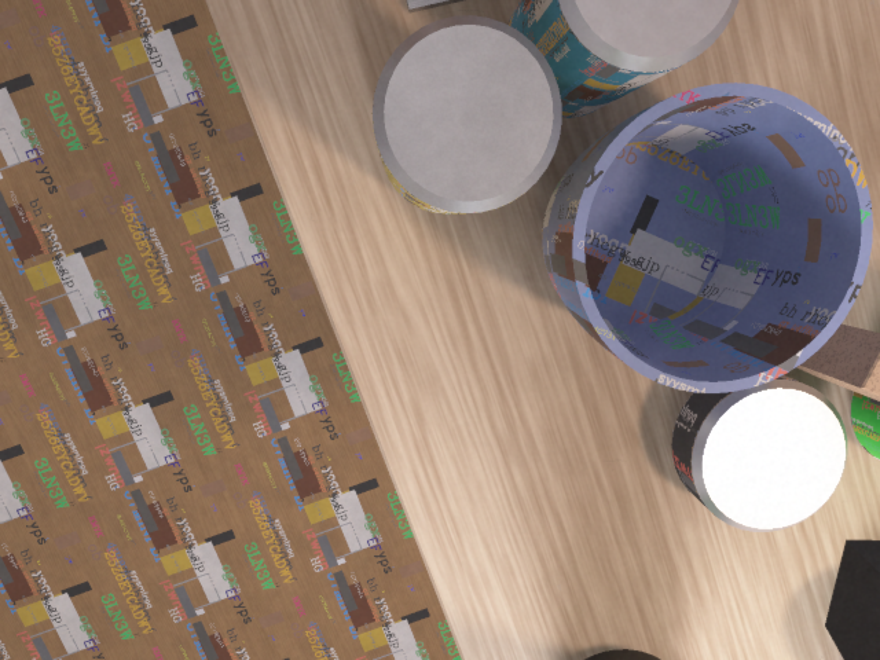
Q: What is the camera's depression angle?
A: 80°
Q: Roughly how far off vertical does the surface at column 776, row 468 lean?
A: 90°
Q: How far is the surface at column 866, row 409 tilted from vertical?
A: 0°
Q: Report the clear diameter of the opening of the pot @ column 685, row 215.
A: 11.1 centimeters
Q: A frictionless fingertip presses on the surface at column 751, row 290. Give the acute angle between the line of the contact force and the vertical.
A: 83°
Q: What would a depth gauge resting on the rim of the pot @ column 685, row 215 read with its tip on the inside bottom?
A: 9.5 centimeters
